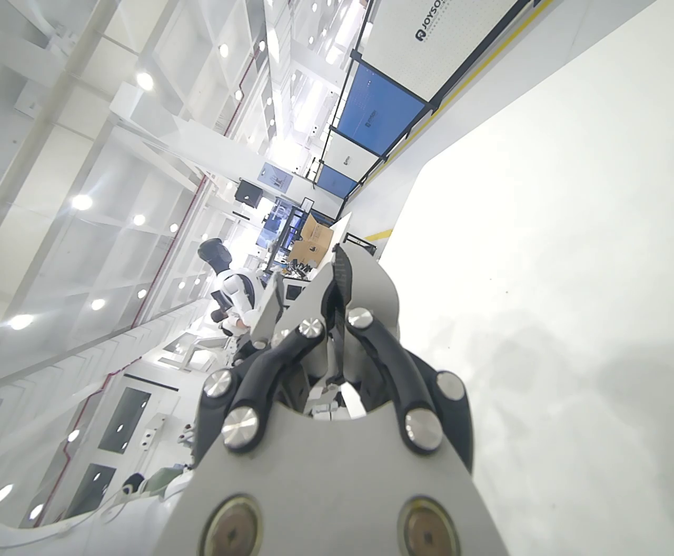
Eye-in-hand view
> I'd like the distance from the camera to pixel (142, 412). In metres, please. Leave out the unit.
4.626
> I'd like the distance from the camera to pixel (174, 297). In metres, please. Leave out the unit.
5.894
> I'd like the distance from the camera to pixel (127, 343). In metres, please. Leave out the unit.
4.658
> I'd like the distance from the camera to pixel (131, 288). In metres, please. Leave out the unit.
4.935
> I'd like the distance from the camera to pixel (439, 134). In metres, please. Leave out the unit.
2.235
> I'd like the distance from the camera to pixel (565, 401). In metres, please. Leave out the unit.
0.170
